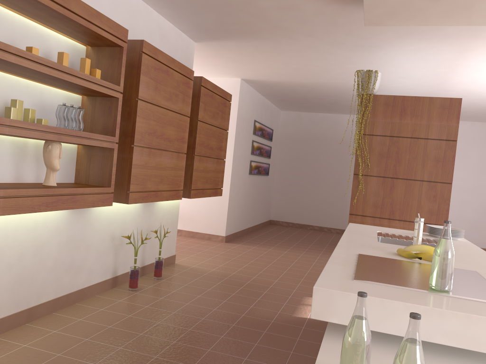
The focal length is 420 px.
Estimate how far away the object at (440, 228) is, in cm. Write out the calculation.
Edge pixels: (425, 229), (464, 232)
True size ≈ 28.1 cm
Size in pixels = sqrt((464 - 425)^2 + (232 - 229)^2) = 39 px
Depth = focal length * true size / size in pixels = 420 * 28.1 / 39 = 302.6 cm
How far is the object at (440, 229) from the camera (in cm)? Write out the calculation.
Edge pixels: (425, 229), (464, 231)
True size ≈ 28.0 cm
Size in pixels = sqrt((464 - 425)^2 + (231 - 229)^2) = 39 px
Depth = focal length * true size / size in pixels = 420 * 28.0 / 39 = 301.5 cm
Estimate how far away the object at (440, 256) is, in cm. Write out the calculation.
Edge pixels: (446, 220), (440, 290)
True size ≈ 23.6 cm
Size in pixels = sqrt((446 - 440)^2 + (290 - 220)^2) = 70 px
Depth = focal length * true size / size in pixels = 420 * 23.6 / 70 = 141.6 cm
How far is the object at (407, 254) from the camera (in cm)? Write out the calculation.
Edge pixels: (396, 250), (420, 259)
True size ≈ 12.0 cm
Size in pixels = sqrt((420 - 396)^2 + (259 - 250)^2) = 26 px
Depth = focal length * true size / size in pixels = 420 * 12.0 / 26 = 193.8 cm
